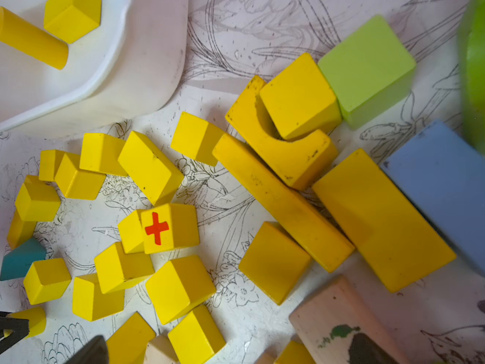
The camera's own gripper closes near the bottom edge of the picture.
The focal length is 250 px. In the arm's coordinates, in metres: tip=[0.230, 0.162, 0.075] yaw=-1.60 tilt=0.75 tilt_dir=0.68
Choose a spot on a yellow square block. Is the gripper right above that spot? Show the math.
Yellow square block: at (195, 338)
Spot straight below the gripper: (286, 305)
Error right in the image ~ -0.057 m
Error up in the image ~ -0.025 m
Image right, in the arm's axes = (cos(yaw), sin(yaw)) = (cos(-1.60), sin(-1.60)) = (-0.029, -1.000)
Image up, in the arm's axes = (-sin(yaw), cos(yaw)) = (1.000, -0.029)
Move = error right * image right + error up * image up = -0.057 * (-0.029, -1.000) + (-0.025) * (1.000, -0.029) = (-0.023, 0.058) m
New position = tip + move = (0.230, 0.162) + (-0.023, 0.058) = (0.207, 0.220) m
Length of the move = sqrt((-0.023)**2 + 0.058**2) = 0.062 m
Lined up (within 0.02 m)? 0.062 >= 0.02, so no
